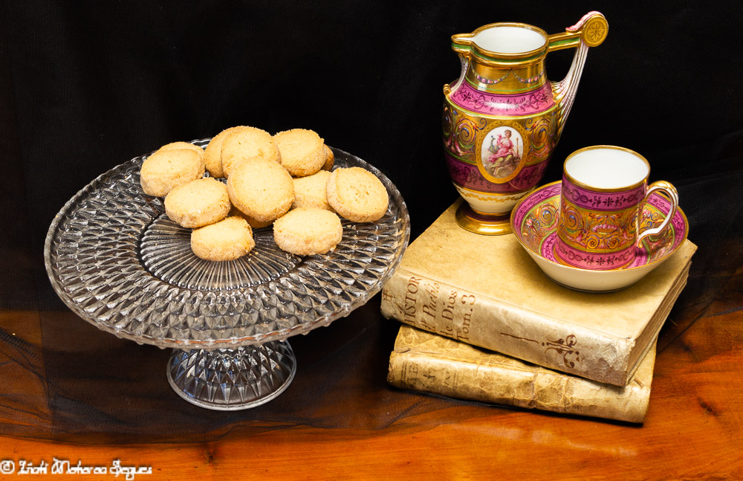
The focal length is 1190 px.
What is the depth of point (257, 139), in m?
0.928
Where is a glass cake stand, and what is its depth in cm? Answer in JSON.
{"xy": [210, 297], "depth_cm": 86.5}
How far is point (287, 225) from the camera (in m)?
0.879
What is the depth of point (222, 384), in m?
0.950
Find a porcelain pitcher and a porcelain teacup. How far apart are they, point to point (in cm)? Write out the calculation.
Porcelain pitcher: at (507, 114), depth ≈ 95.0 cm
Porcelain teacup: at (605, 207), depth ≈ 89.3 cm
Difference in the image plane ≈ 10.1 cm
Depth difference = 95.0 − 89.3 = 5.7 cm
Total distance = √(difference in the image plane² + depth difference²) = √(10.1² + 5.7²) = 11.6 cm
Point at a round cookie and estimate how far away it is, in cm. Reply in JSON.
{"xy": [307, 231], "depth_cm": 87.3}
